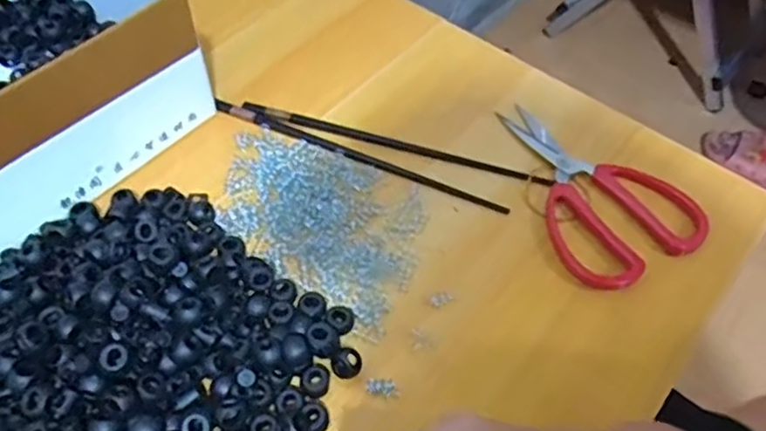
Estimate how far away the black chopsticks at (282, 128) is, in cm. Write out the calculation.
Edge pixels: (214, 99), (550, 186)
Real span across the line of sight ≈ 25.0 cm
Span in pixels = √((550 - 214)² + (186 - 99)²) = 347 px
Focal length ≈ 650 px
Depth = focal length · real span / span in pixels = 650 · 25.0 / 347 = 46.8 cm
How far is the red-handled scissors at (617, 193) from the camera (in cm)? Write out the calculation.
Edge pixels: (495, 115), (709, 225)
Real span across the line of sight ≈ 17.1 cm
Span in pixels = √((709 - 495)² + (225 - 115)²) = 241 px
Depth = focal length · real span / span in pixels = 650 · 17.1 / 241 = 46.1 cm
